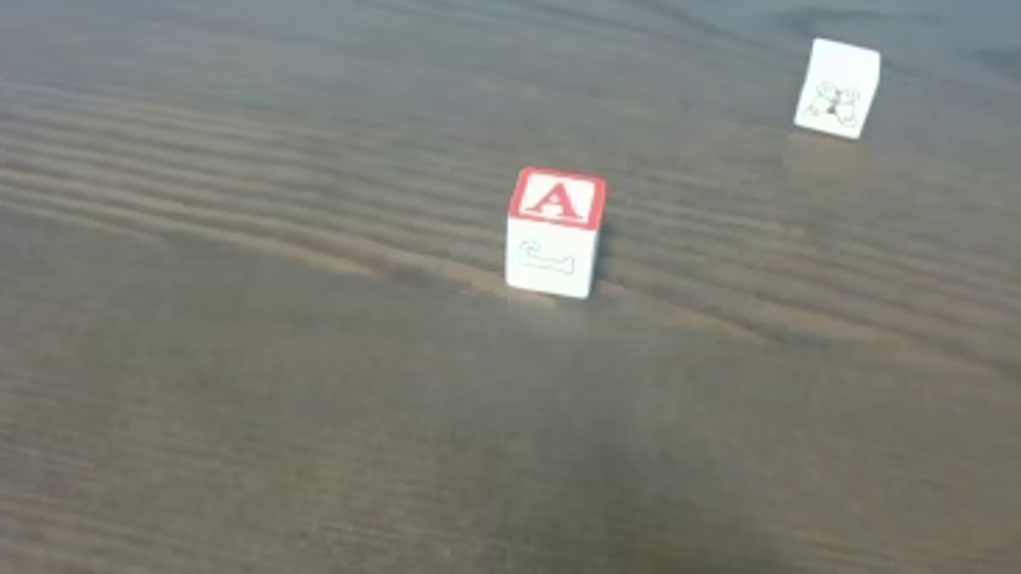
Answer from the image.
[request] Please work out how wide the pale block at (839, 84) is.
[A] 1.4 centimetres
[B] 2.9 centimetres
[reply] [B]
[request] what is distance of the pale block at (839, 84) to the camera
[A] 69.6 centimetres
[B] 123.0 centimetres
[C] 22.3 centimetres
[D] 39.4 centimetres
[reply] [D]
